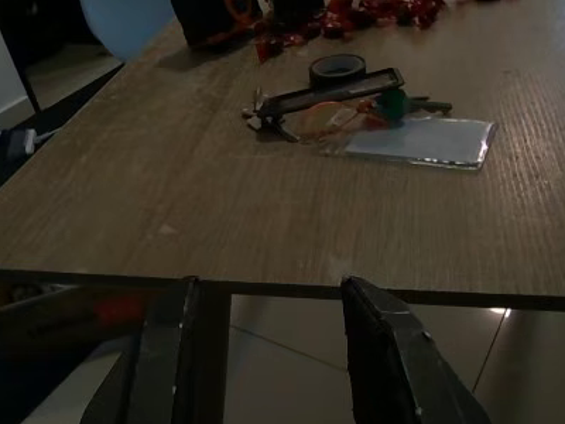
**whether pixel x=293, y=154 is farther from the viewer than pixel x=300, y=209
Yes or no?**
yes

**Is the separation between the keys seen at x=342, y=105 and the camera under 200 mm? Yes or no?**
no

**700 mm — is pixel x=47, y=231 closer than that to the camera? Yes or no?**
yes

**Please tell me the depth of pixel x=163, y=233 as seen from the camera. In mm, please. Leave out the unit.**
346

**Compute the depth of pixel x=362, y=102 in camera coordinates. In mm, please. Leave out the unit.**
416

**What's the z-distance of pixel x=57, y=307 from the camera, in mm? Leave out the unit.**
1111

